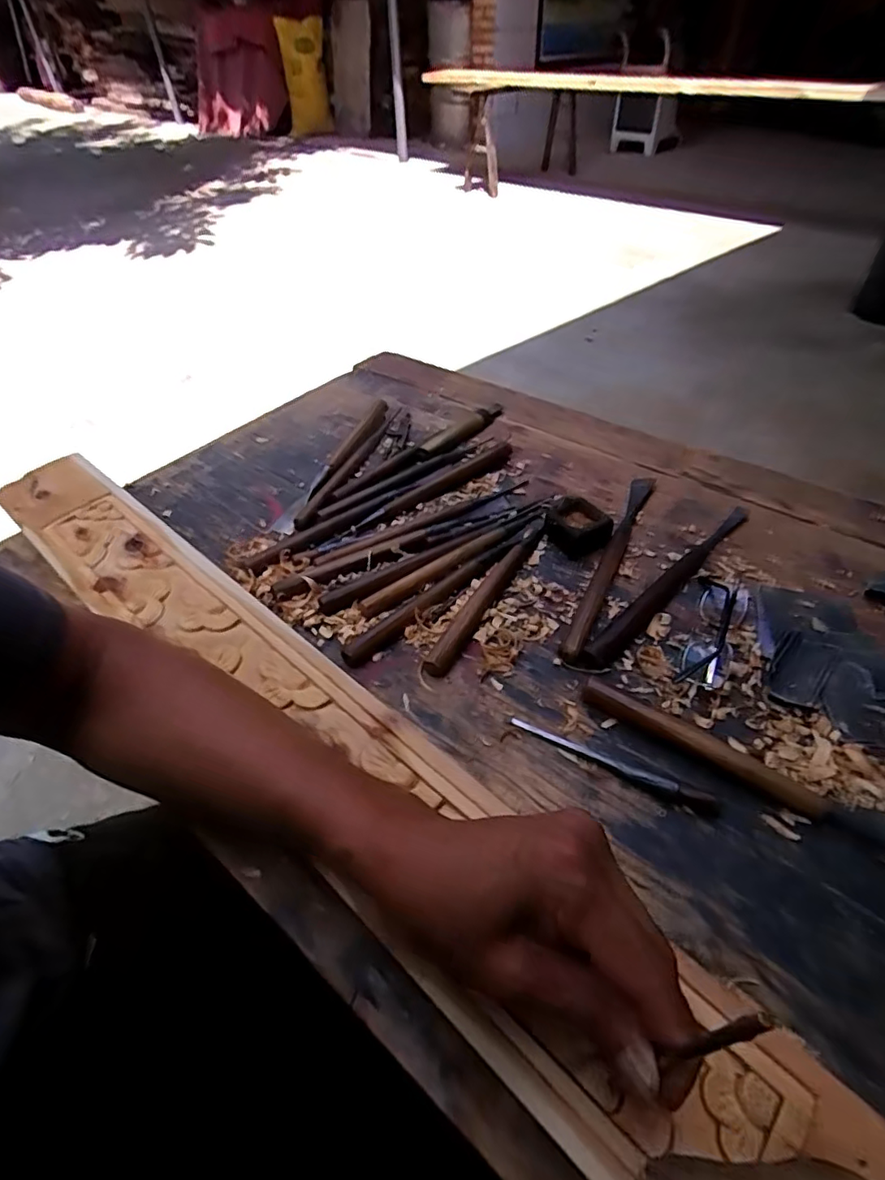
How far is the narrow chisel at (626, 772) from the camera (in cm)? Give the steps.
Opposite edges: (514, 728), (719, 808)
Real size ≈ 14.6 cm
Size in the image = √((719 - 514)² + (808 - 728)²) = 220 px
Focal length ≈ 570 px
Distance from the camera = focal length · real size / size in the image = 570 · 14.6 / 220 = 37.8 cm
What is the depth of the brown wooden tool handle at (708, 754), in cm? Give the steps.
Opposite edges: (582, 685), (830, 813)
Real size ≈ 18.5 cm
Size in the image = √((830 - 582)² + (813 - 685)²) = 279 px
Distance from the camera = focal length · real size / size in the image = 570 · 18.5 / 279 = 37.8 cm
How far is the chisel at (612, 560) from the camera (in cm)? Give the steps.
Opposite edges: (646, 478), (565, 663)
Real size ≈ 18.4 cm
Size in the image = √((646 - 565)² + (663 - 478)²) = 202 px
Distance from the camera = focal length · real size / size in the image = 570 · 18.4 / 202 = 51.9 cm
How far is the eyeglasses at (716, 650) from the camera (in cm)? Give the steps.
Opposite edges: (732, 584), (705, 689)
Real size ≈ 8.7 cm
Size in the image = √((732 - 705)² + (689 - 584)²) = 108 px
Distance from the camera = focal length · real size / size in the image = 570 · 8.7 / 108 = 45.9 cm
